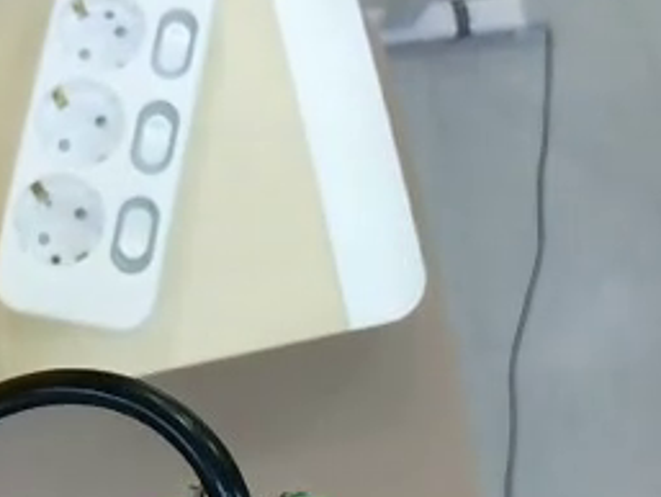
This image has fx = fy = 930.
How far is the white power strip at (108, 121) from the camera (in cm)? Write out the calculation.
Physical size: about 7.0 cm
Edges: (32, 105), (188, 139)
Size in the image = sqrt((188 - 32)^2 + (139 - 105)^2) = 160 px
Distance from the camera = focal length * physical size / size in the image = 930 * 7.0 / 160 = 40.7 cm
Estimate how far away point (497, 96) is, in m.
1.420
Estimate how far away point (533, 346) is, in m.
1.406
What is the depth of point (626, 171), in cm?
142.2
